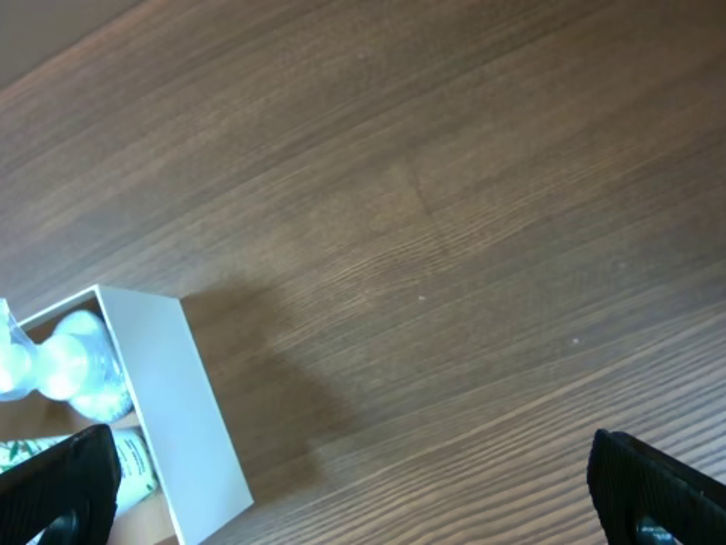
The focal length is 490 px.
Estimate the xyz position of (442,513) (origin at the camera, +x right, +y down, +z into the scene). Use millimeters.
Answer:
(60, 182, 368)

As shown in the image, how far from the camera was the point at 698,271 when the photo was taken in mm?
360

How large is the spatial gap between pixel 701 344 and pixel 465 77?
278mm

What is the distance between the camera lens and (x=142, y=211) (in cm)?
45.6

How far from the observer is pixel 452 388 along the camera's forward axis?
1.249 feet

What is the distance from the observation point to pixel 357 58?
0.439 m

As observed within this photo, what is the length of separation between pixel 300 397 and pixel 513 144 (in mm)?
271

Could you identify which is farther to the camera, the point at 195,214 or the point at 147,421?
the point at 195,214

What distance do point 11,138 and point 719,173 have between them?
2.118 ft

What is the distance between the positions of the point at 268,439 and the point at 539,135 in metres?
0.333

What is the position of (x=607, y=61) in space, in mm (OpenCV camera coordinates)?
(200, -173, 397)

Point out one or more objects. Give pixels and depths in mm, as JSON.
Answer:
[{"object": "box wall", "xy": [180, 403], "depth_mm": 363}]

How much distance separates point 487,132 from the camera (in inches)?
15.99

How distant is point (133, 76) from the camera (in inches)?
18.94

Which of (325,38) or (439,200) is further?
(325,38)

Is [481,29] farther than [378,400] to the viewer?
Yes

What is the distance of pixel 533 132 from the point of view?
399 millimetres

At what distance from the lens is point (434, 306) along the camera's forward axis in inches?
15.46
